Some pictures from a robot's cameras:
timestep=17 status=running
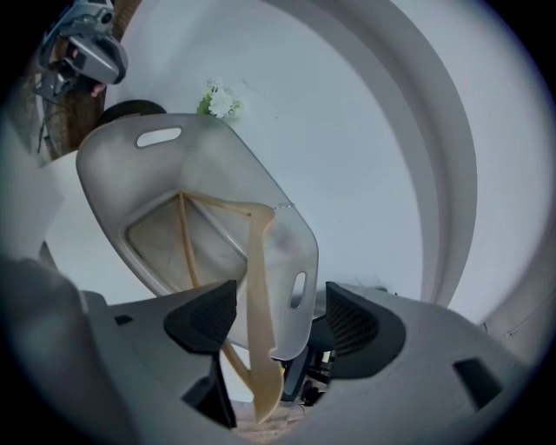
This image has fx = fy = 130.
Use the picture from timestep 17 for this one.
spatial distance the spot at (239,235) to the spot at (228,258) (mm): 77
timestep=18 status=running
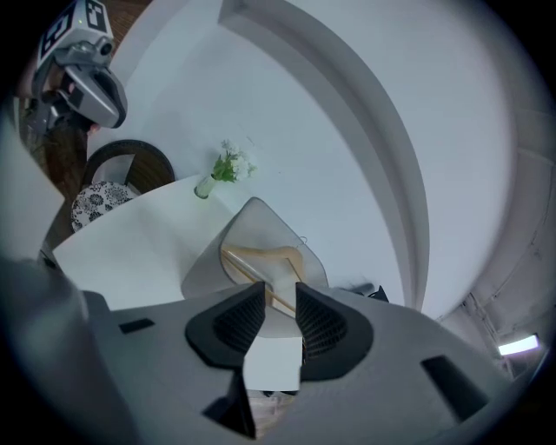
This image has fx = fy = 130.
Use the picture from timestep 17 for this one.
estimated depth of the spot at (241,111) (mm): 378
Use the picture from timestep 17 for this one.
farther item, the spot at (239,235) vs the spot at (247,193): spot at (239,235)
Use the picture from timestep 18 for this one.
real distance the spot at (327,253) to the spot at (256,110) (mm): 782
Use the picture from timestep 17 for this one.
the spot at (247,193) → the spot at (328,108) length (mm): 358
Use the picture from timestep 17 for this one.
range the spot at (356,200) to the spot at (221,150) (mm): 463
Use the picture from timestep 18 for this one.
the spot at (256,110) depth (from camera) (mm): 417
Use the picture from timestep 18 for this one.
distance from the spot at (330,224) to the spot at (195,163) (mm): 721
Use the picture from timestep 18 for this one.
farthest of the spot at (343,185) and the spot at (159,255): spot at (343,185)
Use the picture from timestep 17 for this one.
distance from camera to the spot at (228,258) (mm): 367
